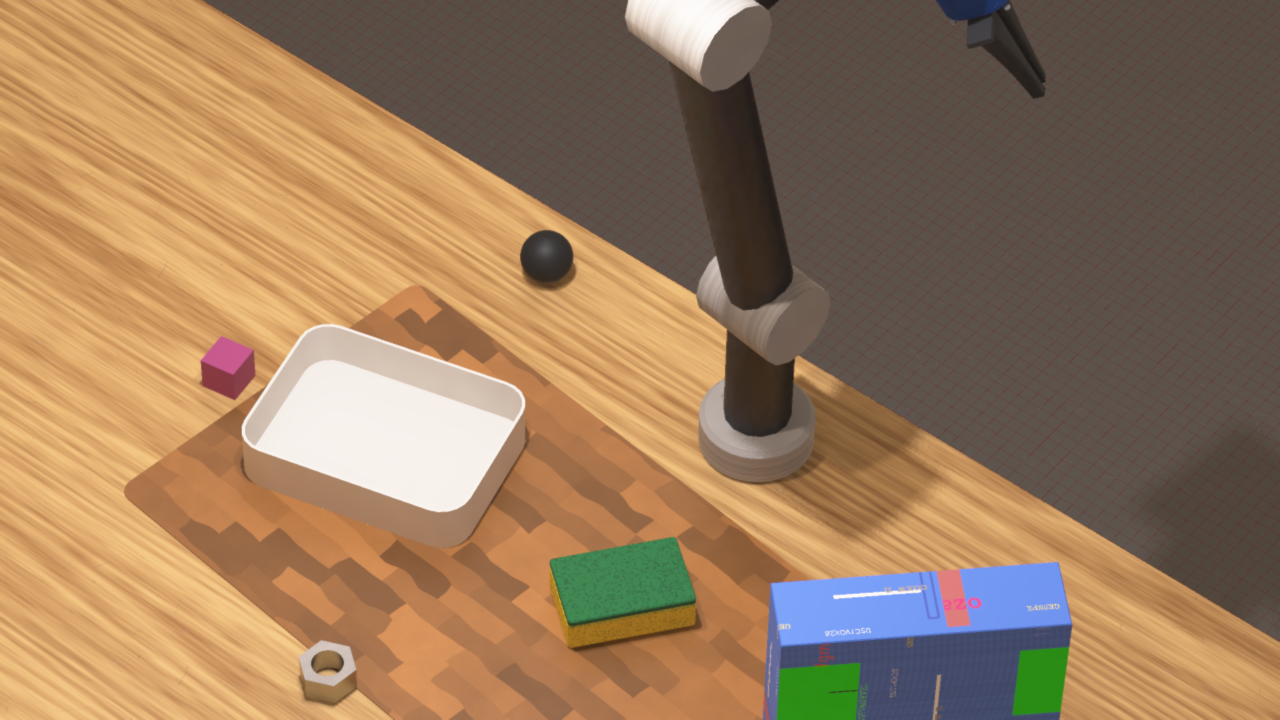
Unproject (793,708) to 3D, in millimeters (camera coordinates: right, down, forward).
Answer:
(104, 236, 3087)

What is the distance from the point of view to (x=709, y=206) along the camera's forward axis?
10.782ft

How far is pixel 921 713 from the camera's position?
3107 mm

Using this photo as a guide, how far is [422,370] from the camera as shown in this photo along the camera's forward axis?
3.545m

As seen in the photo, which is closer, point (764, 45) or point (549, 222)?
point (764, 45)

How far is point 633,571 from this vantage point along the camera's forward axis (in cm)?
340.4

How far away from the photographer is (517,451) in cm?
351.5

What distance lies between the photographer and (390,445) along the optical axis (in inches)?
138.69

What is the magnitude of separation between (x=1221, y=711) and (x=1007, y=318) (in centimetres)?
127.0

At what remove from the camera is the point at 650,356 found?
11.796ft

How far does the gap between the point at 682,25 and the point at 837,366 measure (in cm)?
148.2

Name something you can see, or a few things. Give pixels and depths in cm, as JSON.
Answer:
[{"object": "sponge", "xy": [622, 592], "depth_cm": 339.0}, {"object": "block", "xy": [228, 368], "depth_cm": 353.9}]

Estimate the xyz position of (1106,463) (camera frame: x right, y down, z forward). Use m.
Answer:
(0.458, 0.102, 4.469)

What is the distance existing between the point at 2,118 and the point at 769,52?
1.283 metres

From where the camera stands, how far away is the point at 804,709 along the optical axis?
308.9cm

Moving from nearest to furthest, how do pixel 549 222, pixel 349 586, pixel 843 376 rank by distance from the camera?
pixel 349 586 → pixel 549 222 → pixel 843 376

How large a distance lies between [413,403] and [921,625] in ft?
2.094
